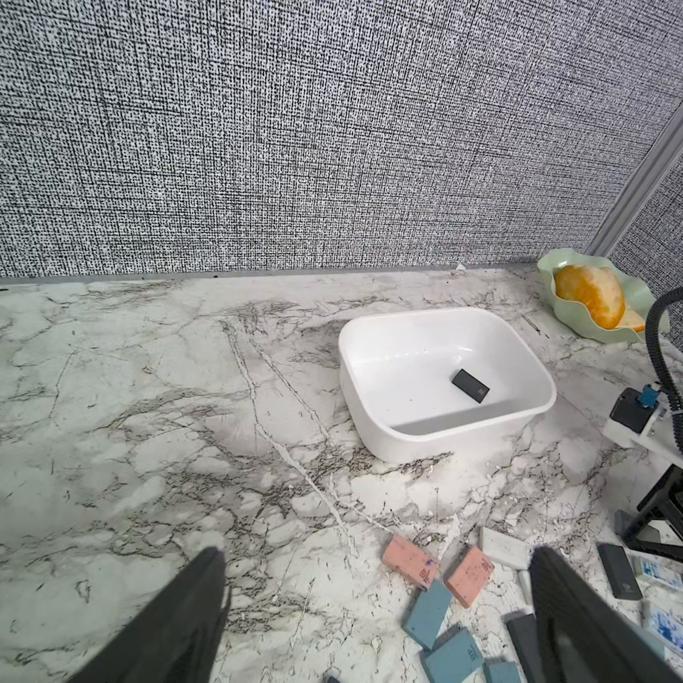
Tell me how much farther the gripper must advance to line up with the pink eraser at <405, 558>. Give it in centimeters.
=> 15.1 cm
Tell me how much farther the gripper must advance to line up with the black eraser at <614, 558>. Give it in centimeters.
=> 18.4 cm
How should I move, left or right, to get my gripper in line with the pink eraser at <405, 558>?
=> Right
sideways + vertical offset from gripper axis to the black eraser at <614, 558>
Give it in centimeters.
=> Right: 23.8 cm, then down: 25.4 cm
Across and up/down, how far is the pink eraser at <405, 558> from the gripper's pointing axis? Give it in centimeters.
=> Right: 3.0 cm, then down: 20.7 cm
